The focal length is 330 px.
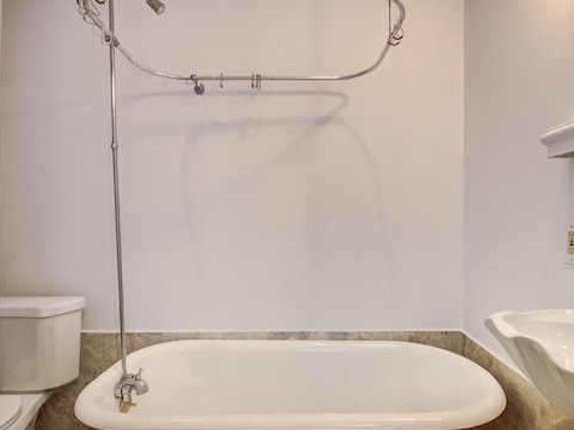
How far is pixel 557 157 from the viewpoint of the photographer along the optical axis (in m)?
0.96

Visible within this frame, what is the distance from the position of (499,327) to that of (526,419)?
627mm

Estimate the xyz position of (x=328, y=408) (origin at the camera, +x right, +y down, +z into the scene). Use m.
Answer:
(0.18, 0.86, 1.44)

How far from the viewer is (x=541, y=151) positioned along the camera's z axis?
3.54ft

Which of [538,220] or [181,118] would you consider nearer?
[538,220]

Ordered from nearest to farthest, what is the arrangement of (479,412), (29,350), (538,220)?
(479,412) < (538,220) < (29,350)

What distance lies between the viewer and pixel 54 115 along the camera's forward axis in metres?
1.63

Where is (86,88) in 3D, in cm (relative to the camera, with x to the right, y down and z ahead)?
(-96, -60, 162)

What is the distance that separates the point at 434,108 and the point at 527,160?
0.57 meters

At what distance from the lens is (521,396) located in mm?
1099

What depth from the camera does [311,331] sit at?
1.58 metres

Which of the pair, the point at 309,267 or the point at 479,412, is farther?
the point at 309,267

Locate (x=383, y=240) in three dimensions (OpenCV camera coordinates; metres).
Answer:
(0.47, 0.13, 1.59)

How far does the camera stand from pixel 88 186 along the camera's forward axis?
1.62 meters

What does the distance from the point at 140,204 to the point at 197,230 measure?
30 cm

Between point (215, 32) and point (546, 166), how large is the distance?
1.50 meters

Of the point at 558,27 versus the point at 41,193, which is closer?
the point at 558,27

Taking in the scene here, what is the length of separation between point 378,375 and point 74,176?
5.56 feet

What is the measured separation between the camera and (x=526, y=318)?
2.73 ft

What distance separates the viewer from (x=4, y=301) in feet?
4.75

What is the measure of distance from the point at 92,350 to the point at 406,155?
1.78m

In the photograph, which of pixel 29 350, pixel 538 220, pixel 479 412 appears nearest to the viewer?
pixel 479 412

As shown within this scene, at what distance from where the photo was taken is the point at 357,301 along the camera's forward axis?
5.20ft
